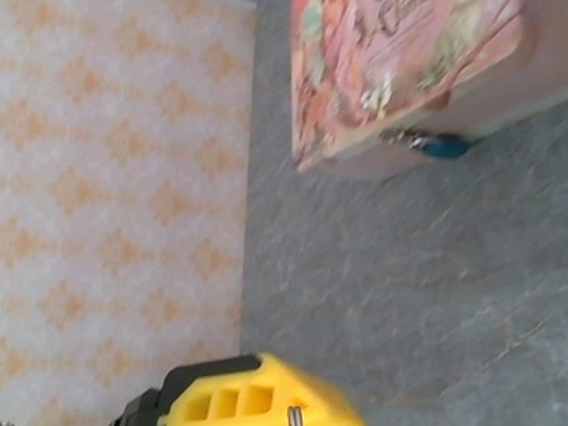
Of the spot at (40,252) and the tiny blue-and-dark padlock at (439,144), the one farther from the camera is the spot at (40,252).
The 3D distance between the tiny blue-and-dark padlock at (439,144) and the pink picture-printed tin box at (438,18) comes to 93 millimetres.
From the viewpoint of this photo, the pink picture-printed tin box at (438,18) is 380 millimetres away.
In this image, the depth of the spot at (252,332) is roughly 752 millimetres.
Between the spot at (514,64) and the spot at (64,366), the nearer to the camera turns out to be the spot at (514,64).
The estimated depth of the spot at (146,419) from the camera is 195 millimetres.
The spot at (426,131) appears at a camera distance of 425 millimetres.
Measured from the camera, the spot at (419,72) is 391 millimetres away.
